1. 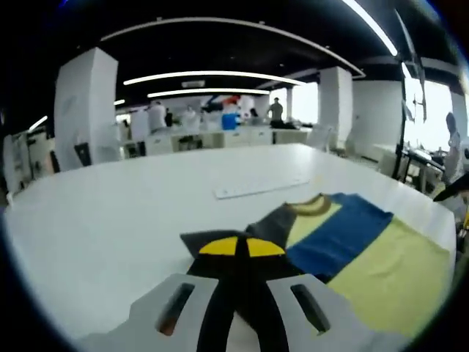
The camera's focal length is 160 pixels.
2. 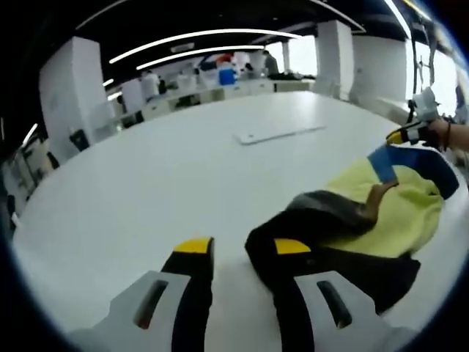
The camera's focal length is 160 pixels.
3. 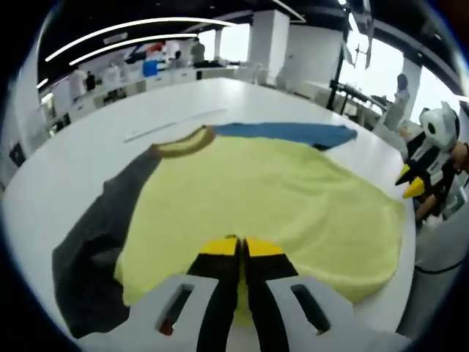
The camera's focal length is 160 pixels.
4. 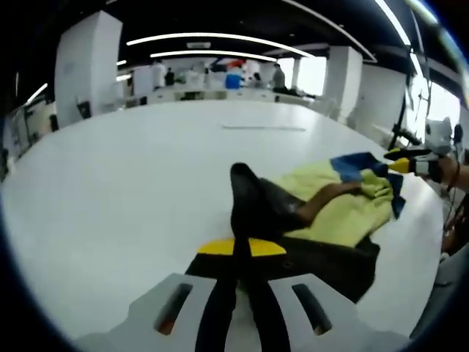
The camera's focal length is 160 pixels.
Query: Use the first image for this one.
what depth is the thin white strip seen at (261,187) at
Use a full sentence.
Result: The depth at the thin white strip seen at (261,187) is 0.45 m.
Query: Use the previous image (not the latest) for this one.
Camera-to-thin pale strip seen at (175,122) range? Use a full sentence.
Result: The thin pale strip seen at (175,122) is at a depth of 0.35 m.
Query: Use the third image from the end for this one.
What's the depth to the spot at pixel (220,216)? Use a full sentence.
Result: The camera's distance to the spot at pixel (220,216) comes out to 0.18 m.
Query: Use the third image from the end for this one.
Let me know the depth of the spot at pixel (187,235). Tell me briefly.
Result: The spot at pixel (187,235) sits 0.16 m from the camera.
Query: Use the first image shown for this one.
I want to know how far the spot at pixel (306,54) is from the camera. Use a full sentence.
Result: From the look of it, the spot at pixel (306,54) is 2.98 m from the camera.
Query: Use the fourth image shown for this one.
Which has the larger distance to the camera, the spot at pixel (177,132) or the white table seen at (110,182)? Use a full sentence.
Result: Looking at the spot at pixel (177,132) and the white table seen at (110,182), the one further back is the spot at pixel (177,132).
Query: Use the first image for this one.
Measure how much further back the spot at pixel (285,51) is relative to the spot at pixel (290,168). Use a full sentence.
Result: From the camera, the spot at pixel (285,51) is more distant than the spot at pixel (290,168) by 2.42 m.
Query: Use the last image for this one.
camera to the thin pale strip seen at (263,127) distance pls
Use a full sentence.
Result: The thin pale strip seen at (263,127) sits 0.45 m from the camera.
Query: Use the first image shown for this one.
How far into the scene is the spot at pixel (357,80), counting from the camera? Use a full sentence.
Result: The range from the camera to the spot at pixel (357,80) is 3.15 m.
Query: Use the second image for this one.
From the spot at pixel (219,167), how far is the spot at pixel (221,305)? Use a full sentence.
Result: The straight-line distance between the spot at pixel (219,167) and the spot at pixel (221,305) is 0.21 m.
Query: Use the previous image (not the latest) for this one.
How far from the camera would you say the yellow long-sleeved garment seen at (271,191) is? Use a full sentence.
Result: The depth of the yellow long-sleeved garment seen at (271,191) is 0.20 m.
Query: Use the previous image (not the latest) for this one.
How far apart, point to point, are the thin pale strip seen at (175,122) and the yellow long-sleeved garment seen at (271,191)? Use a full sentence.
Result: The direct distance between the thin pale strip seen at (175,122) and the yellow long-sleeved garment seen at (271,191) works out to 0.29 m.
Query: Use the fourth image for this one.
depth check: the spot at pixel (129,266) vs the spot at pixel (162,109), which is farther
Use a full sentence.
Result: Seen from the camera, of the spot at pixel (129,266) and the spot at pixel (162,109) the further one is the spot at pixel (162,109).
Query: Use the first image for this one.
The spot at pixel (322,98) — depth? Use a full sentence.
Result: Seen from the camera, the spot at pixel (322,98) lies at a depth of 3.91 m.
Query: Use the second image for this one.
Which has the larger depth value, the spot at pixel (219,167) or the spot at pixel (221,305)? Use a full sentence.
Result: Comparing the spot at pixel (221,305) and the spot at pixel (219,167), the more distant object is the spot at pixel (219,167).
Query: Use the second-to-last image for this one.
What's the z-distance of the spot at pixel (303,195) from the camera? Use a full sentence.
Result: The distance between the lens and the spot at pixel (303,195) is 0.19 m.
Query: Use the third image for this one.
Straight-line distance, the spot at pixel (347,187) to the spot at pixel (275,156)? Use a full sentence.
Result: The spot at pixel (275,156) lies at a distance from the spot at pixel (347,187) of about 0.14 m.
